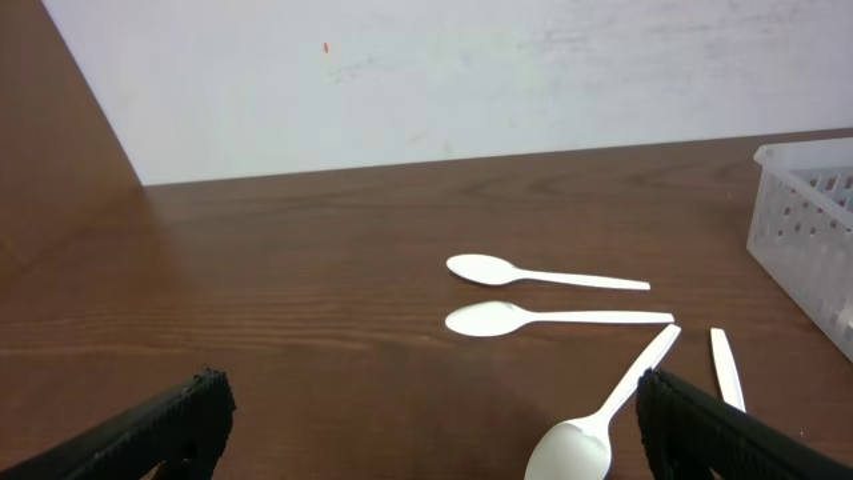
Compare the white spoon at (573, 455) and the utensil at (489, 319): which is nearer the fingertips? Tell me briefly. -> That would be the white spoon.
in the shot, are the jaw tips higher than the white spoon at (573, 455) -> Yes.
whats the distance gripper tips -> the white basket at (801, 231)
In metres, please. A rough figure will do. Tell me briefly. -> Around 0.33 m to the white basket.
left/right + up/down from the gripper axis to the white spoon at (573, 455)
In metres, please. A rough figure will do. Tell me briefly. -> Move 0.08 m right and 0.14 m down.
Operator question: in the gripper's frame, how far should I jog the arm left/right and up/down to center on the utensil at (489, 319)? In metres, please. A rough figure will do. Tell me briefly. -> Shift 0.05 m right and 0.13 m down.
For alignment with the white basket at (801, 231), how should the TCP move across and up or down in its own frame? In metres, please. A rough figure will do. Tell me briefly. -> Move 0.26 m right and 0.05 m down.
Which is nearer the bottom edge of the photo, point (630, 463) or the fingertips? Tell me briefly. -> Point (630, 463) is nearer the bottom of the photo than the fingertips.
